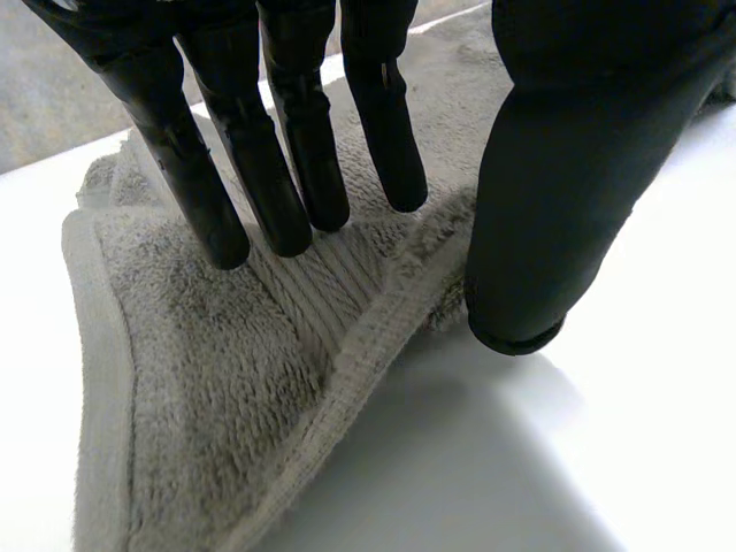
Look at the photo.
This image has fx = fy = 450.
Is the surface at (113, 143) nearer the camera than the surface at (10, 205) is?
no

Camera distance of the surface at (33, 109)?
599 millimetres

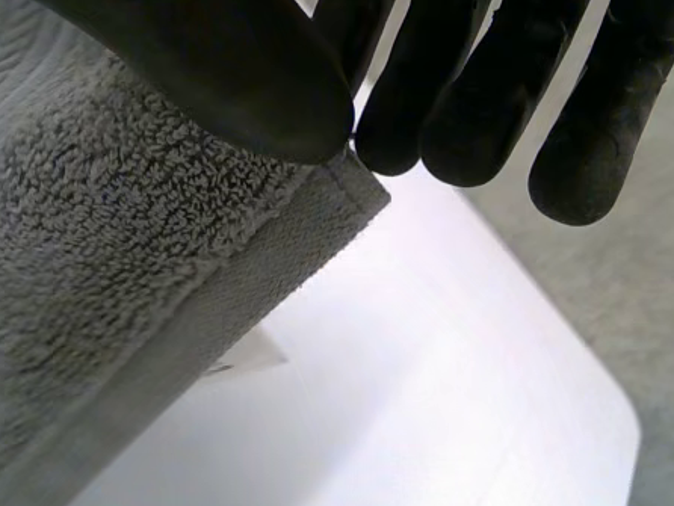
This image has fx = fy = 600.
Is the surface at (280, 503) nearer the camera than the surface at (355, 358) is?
yes

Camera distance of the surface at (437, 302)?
546 millimetres

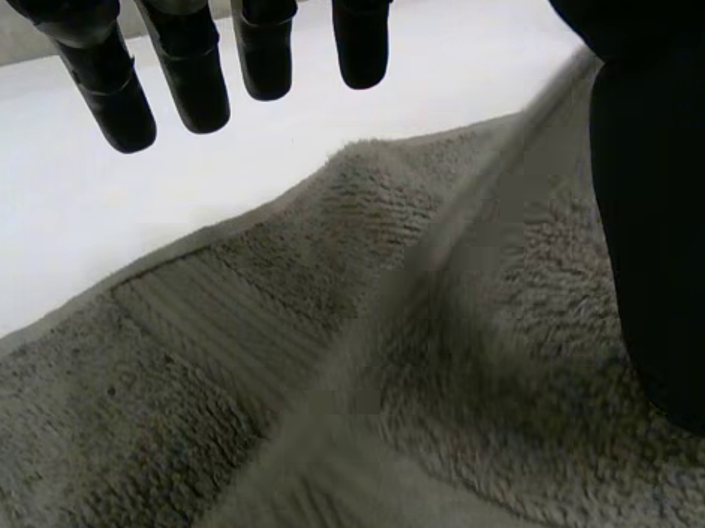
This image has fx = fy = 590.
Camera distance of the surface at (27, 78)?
555 millimetres

